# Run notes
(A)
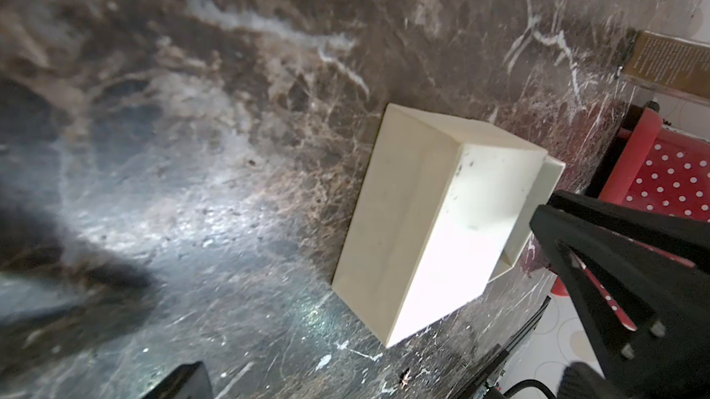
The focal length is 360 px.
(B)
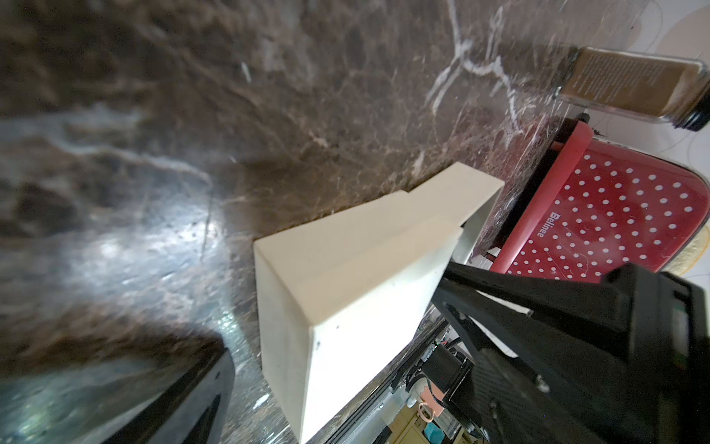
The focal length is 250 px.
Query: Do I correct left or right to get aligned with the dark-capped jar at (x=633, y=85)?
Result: right
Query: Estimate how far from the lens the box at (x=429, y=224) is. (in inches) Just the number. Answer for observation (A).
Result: 4.8
